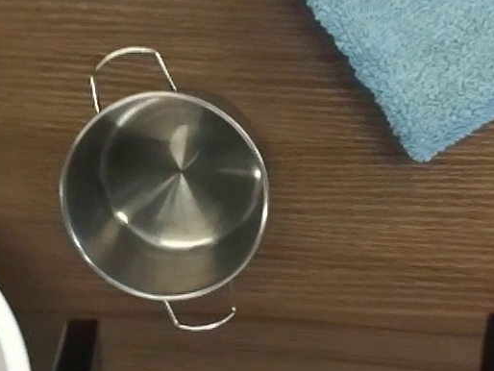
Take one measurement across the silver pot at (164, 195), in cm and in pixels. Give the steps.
True size ≈ 11.0 cm
Edges: (65, 159), (266, 218)
Apparent size = √((266 − 65)² + (218 − 159)²) = 209 px
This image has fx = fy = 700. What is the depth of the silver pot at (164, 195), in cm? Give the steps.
Depth = focal length × true size ÷ apparent size = 700 × 11.0 ÷ 209 = 36.8 cm
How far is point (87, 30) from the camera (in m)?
0.365
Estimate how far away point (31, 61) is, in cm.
37.4
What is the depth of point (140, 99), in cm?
35.1
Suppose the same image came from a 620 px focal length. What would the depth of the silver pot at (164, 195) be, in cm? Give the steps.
Depth = focal length × true size ÷ apparent size = 620 × 11.0 ÷ 209 = 32.6 cm
